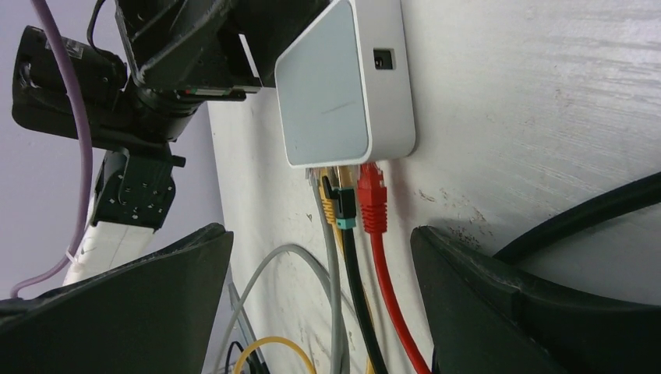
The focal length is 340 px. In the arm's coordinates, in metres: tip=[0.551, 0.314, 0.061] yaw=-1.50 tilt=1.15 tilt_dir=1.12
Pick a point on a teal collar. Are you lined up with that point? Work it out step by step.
Teal collar: pixel (346, 223)
Going straight down, the gripper lands at: (366, 216)
Offset right in the image ≈ -0.017 m
Offset up in the image ≈ -0.012 m
Image right, in the arm's axes = (cos(yaw), sin(yaw)) = (cos(-1.50), sin(-1.50)) = (0.071, -0.997)
Image up, in the arm's axes = (-sin(yaw), cos(yaw)) = (0.997, 0.071)
Move = offset right × image right + offset up × image up = -0.017 × (0.071, -0.997) + (-0.012) × (0.997, 0.071) = (-0.013, 0.016) m
Target = tip + move = (0.551, 0.314) + (-0.013, 0.016) = (0.538, 0.330) m
Length of the move = √((-0.013)² + 0.016²) = 0.021 m
Lined up (within 0.02 m)? 0.021 ≥ 0.02, so no
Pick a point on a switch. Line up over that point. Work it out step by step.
Switch: pixel (343, 86)
Going straight down, the gripper lands at: (366, 216)
Offset right in the image ≈ -0.015 m
Offset up in the image ≈ 0.057 m
Image right, in the arm's axes = (cos(yaw), sin(yaw)) = (cos(-1.50), sin(-1.50)) = (0.071, -0.997)
Image up, in the arm's axes = (-sin(yaw), cos(yaw)) = (0.997, 0.071)
Move = offset right × image right + offset up × image up = -0.015 × (0.071, -0.997) + 0.057 × (0.997, 0.071) = (0.056, 0.019) m
Target = tip + move = (0.551, 0.314) + (0.056, 0.019) = (0.607, 0.333) m
Length of the move = √(0.056² + 0.019²) = 0.059 m
Lined up already (within 0.02 m)? 0.059 ≥ 0.02, so no
